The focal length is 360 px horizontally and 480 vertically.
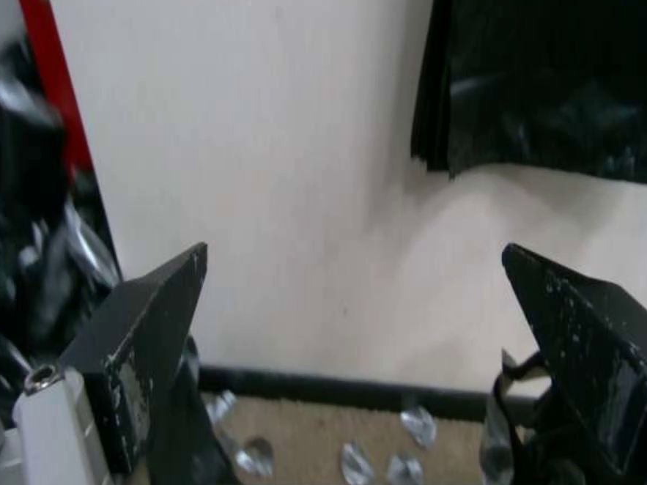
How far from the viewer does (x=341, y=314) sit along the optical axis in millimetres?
576

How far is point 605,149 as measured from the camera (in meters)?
0.373

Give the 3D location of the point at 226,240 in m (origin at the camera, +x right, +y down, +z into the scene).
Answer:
(-0.145, -0.002, 0.540)

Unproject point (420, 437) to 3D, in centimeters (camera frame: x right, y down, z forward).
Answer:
(16.7, 25.1, 61.1)

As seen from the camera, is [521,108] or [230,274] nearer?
[521,108]

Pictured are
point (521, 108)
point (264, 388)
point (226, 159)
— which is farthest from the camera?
point (264, 388)

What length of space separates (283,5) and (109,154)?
0.967 feet

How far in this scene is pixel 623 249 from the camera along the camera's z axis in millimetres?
484

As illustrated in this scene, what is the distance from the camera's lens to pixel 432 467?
1.913 feet

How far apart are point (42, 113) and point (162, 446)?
1.494 ft

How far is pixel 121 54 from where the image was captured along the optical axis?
44.5 centimetres

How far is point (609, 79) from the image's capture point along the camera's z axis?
13.82 inches

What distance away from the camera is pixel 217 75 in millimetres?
443

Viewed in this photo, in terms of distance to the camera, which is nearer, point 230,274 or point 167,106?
point 167,106

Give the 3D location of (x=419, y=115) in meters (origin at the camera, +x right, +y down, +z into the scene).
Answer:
(0.100, -0.099, 0.376)

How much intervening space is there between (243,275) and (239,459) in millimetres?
225

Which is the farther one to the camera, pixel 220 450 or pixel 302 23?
pixel 220 450

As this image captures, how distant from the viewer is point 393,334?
583 mm

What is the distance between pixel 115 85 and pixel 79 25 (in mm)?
61

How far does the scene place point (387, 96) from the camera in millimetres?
432

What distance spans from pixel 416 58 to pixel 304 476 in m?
0.484

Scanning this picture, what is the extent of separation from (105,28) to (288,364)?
0.458 metres

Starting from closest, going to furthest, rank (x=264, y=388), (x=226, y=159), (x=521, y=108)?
1. (x=521, y=108)
2. (x=226, y=159)
3. (x=264, y=388)
